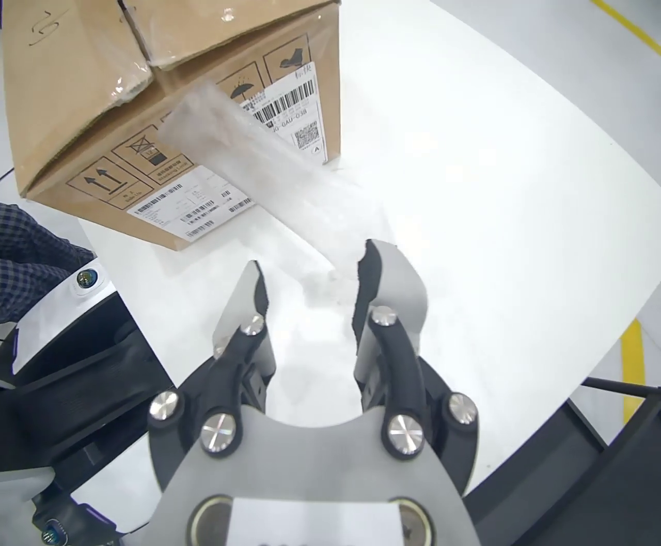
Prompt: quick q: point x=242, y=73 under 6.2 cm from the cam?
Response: No.

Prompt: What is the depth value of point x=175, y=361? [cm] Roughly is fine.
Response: 28 cm, roughly.

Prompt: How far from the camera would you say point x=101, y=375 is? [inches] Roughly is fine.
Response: Its depth is about 22 in.

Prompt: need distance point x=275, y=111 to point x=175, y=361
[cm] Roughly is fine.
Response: About 28 cm, straight-line.

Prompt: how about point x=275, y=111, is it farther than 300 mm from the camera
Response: No.

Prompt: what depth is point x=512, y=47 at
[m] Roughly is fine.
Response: Estimated at 0.33 m.

